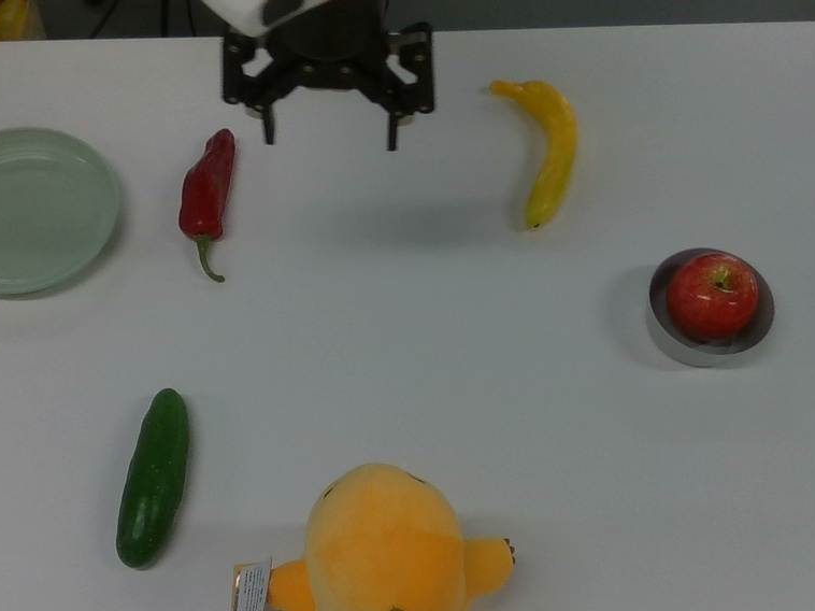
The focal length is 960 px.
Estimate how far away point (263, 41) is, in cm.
64.5
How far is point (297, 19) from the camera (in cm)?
59.0
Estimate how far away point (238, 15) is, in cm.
53.1
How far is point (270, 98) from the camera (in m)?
0.68
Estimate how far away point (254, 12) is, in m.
0.53
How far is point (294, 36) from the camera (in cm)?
60.3
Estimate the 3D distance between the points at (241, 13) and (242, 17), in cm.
0.2
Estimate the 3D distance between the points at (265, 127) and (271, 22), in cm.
17.0
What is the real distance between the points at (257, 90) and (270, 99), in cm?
1.3
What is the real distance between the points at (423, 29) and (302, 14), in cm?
9.8
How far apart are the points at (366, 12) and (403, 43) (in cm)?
5.7
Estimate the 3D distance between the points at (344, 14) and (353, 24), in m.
0.01
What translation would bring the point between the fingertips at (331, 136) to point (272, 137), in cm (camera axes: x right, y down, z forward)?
-4.4, 0.4, -1.1
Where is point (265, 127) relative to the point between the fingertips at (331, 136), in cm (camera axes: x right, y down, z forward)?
-4.9, -0.1, -2.1
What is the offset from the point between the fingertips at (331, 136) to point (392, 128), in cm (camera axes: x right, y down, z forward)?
4.6, 0.2, -2.8
